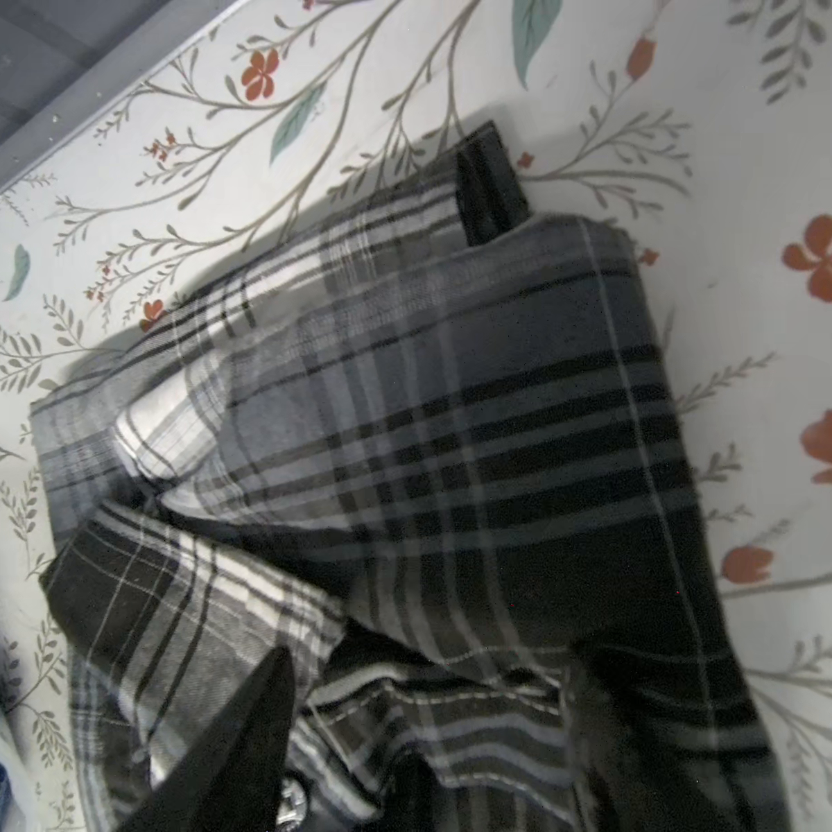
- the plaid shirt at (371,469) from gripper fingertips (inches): 1.7
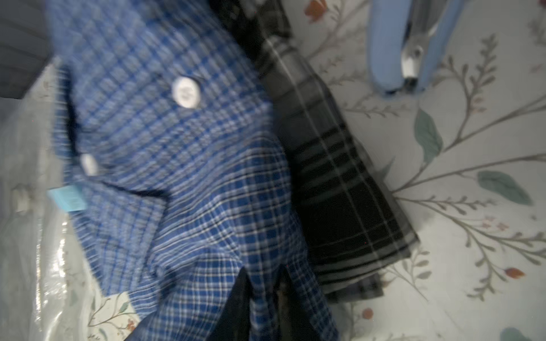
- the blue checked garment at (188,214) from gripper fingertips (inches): 2.1
